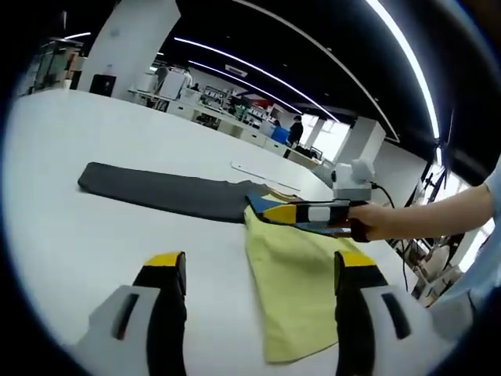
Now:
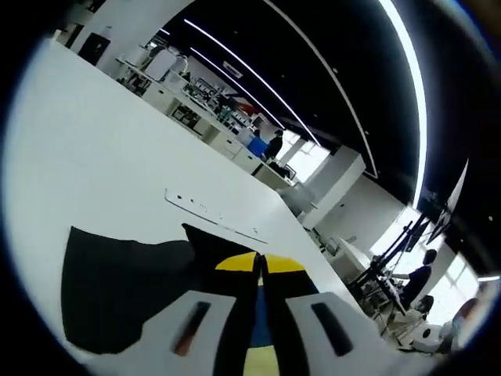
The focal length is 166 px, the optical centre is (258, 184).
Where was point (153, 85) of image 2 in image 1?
[171, 104]
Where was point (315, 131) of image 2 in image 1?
[330, 109]
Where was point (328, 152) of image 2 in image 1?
[348, 126]
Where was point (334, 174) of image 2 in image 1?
[358, 146]
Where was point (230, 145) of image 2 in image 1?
[256, 139]
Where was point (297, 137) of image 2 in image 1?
[316, 118]
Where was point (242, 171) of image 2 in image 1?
[275, 155]
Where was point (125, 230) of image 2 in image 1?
[218, 179]
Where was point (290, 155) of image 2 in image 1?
[314, 137]
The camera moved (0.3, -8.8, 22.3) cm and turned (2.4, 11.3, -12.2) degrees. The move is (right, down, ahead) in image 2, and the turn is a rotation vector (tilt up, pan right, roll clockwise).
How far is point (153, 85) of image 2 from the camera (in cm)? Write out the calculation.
Same point in image 1: (171, 104)
Lens distortion: too large to triangulate
Depth by eye ≈ 140.1 cm
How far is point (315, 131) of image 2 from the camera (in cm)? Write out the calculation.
Same point in image 1: (330, 109)
Lens distortion: too large to triangulate
Depth by eye ≈ 520.6 cm
